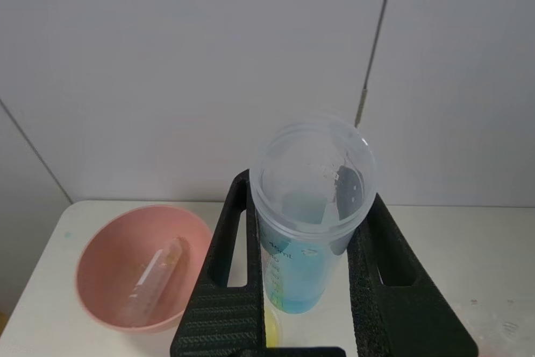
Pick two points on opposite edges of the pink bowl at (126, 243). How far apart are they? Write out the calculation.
Physical size ≈ 14.4 cm
Opposite edges: (115, 328), (163, 206)
Size in pixels = √((163 - 115)² + (328 - 206)²) = 131 px
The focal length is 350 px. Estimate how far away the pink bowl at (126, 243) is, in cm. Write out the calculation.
Distance = focal length · physical size / size in pixels = 350 · 14.4 / 131 = 38.5 cm
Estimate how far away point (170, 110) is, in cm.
38.7
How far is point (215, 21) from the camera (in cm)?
31.1
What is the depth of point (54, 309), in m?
0.42
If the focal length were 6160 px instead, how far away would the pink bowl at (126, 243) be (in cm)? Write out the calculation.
Distance = focal length · physical size / size in pixels = 6160 · 14.4 / 131 = 677.1 cm
